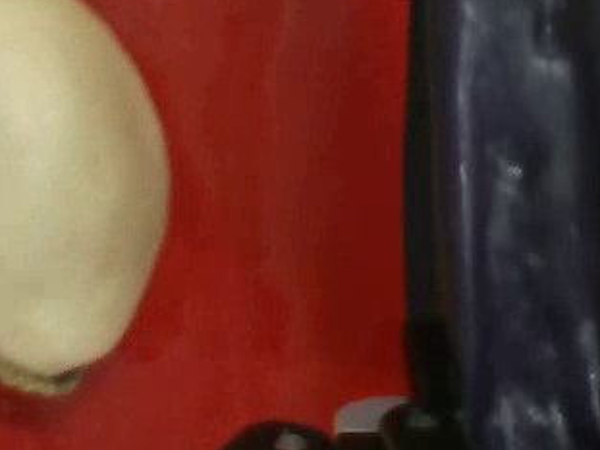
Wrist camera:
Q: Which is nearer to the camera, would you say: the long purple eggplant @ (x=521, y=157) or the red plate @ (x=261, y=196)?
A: the long purple eggplant
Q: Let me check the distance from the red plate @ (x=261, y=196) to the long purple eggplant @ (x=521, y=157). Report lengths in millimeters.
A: 115 millimeters
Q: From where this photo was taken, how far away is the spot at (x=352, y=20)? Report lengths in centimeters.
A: 27.0 centimeters
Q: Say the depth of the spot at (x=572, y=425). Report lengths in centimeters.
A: 16.2 centimeters
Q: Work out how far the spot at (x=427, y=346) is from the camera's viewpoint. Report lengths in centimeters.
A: 16.2 centimeters
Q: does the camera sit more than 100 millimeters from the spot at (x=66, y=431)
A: yes
